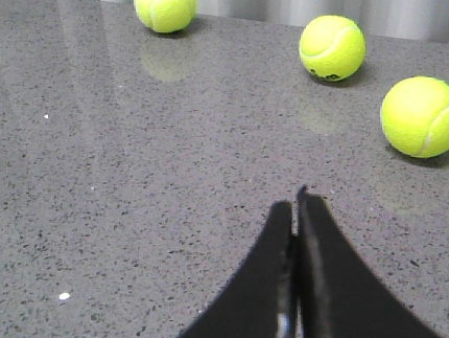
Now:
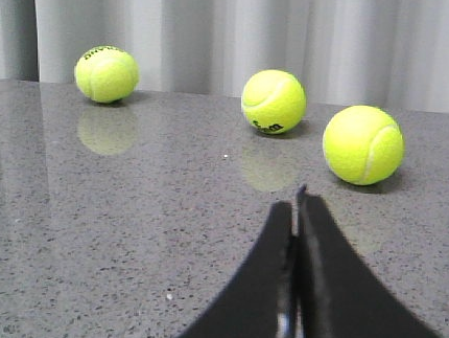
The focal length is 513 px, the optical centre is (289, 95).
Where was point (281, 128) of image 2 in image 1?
[339, 77]
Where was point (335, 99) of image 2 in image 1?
[396, 33]
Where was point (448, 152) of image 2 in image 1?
out of view
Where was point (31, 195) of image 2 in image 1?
[104, 155]
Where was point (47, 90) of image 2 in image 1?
[108, 13]
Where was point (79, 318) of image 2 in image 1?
[154, 308]
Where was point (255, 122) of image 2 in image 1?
[312, 71]
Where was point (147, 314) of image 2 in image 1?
hidden
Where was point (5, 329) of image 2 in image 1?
[92, 316]
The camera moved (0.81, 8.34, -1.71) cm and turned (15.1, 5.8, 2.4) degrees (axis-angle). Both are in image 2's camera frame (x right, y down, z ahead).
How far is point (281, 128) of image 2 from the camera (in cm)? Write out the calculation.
In image 1: (339, 77)
Lens distortion: small
Corrected for the turn = (339, 77) rotated by (-15.1, -5.8, -2.4) degrees = (289, 213)
Disparity in y = 213 - 128 = 85 px
Pixels from centre = 213 - 95 = 118 px
Depth = (focal length * move down - pixels from centre * move ahead) / disparity = (513 * 8.34 - 118 * (-1.71)) / 85 = (4278.42 - (-201.78)) / 85 = 4480.2 / 85 = 52.7 cm
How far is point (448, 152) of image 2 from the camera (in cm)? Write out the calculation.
In image 1: out of view, so can't triangulate
Depth ~ 51.8 cm
